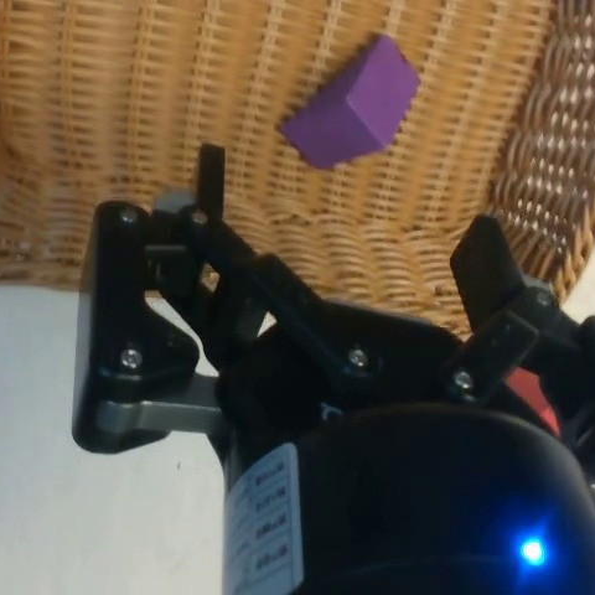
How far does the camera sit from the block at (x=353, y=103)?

It's 302 mm away.

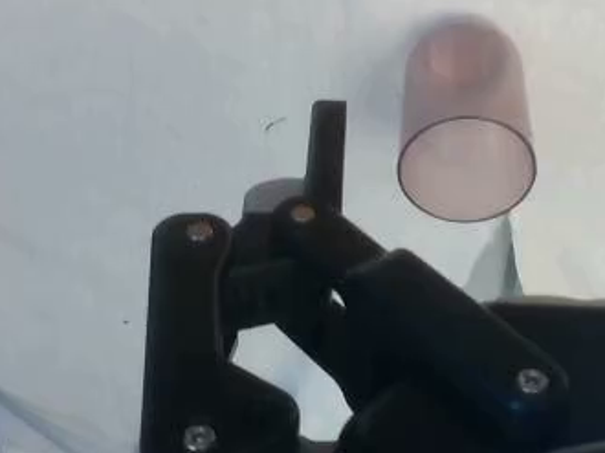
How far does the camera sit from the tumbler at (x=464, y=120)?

It's 537 mm away.

